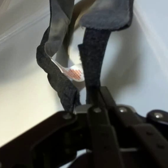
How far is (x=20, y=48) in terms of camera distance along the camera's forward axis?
45.9cm

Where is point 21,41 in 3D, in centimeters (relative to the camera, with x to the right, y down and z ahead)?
(-14.5, -9.8, 48.2)

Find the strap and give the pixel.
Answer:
(94, 56)

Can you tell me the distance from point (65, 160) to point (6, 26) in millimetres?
521

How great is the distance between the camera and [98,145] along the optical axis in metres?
0.09

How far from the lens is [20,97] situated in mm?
332

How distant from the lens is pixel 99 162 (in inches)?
3.16

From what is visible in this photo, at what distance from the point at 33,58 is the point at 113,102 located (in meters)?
0.28

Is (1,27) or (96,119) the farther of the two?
(1,27)

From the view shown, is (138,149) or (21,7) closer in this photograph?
(138,149)

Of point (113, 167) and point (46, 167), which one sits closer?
point (113, 167)

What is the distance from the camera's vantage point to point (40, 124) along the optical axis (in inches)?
4.41

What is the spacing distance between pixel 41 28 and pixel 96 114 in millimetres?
385

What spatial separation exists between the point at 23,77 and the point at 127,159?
0.31m

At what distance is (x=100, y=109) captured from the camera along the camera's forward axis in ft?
0.43

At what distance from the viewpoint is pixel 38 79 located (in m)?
0.34

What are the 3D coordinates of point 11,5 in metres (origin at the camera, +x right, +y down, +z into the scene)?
(-0.245, -0.265, 0.694)

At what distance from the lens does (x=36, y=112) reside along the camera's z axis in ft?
0.94
